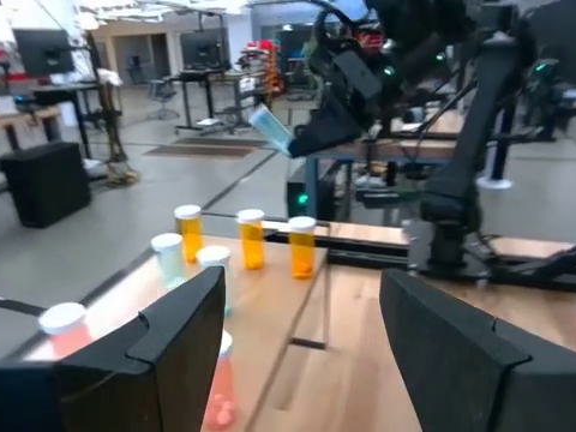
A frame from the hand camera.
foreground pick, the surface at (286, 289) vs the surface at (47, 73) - The surface at (286, 289).
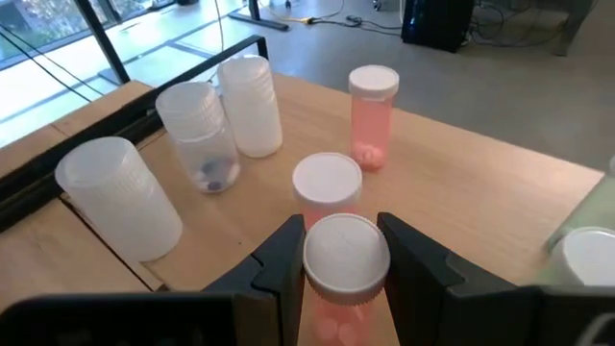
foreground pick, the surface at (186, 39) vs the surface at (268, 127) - The surface at (268, 127).
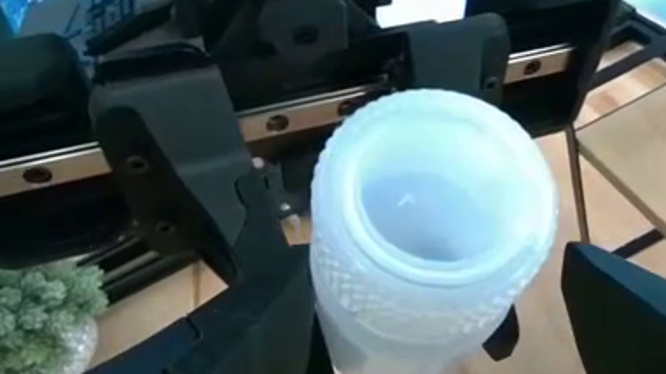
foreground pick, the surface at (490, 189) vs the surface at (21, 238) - The surface at (490, 189).
